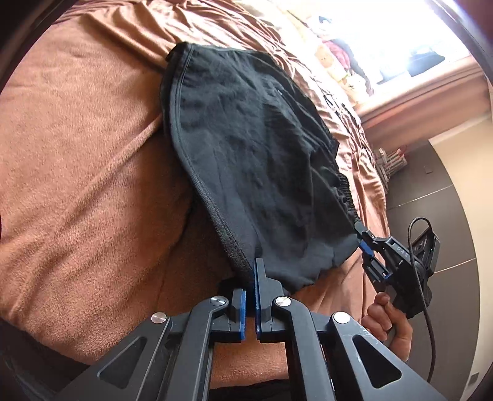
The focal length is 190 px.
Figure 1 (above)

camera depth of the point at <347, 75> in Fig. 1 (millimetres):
1117
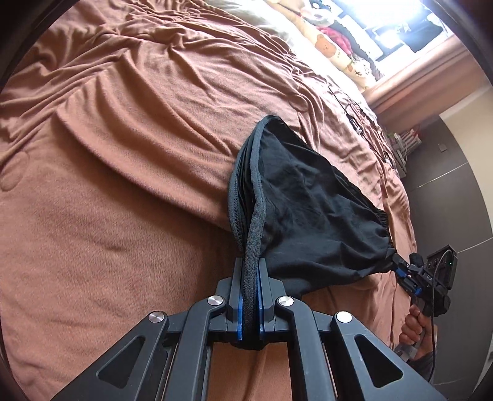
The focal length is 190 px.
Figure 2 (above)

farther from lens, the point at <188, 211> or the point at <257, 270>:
point at <188, 211>
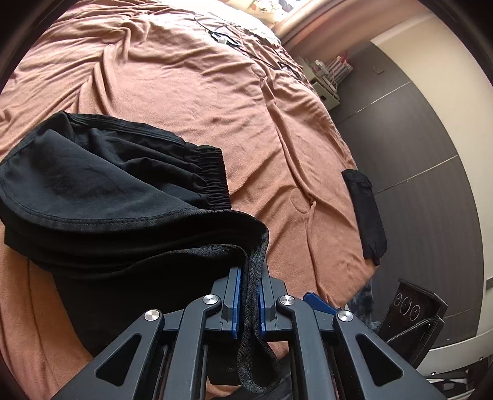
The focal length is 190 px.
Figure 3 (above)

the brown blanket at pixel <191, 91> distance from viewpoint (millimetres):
264
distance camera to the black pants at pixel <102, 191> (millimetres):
105
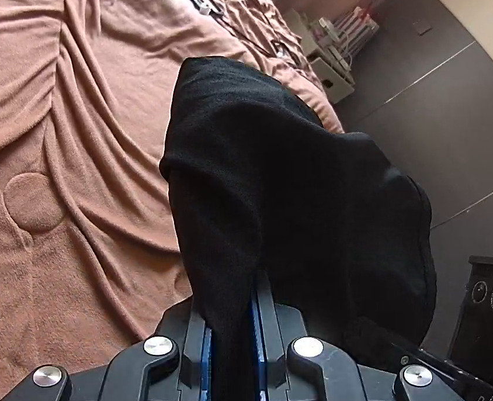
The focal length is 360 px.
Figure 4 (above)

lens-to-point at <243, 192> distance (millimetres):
112
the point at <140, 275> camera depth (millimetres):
287
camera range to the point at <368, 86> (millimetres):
1776
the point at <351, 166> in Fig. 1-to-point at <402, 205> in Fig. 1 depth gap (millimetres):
784
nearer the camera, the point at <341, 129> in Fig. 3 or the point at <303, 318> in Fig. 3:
point at <303, 318> in Fig. 3
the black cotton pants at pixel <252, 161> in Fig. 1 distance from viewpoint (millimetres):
178
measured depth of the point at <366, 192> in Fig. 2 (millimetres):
428
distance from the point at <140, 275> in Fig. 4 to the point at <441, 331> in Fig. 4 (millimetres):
1525
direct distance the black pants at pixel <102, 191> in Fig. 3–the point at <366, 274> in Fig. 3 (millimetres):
562
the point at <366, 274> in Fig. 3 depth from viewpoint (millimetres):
425
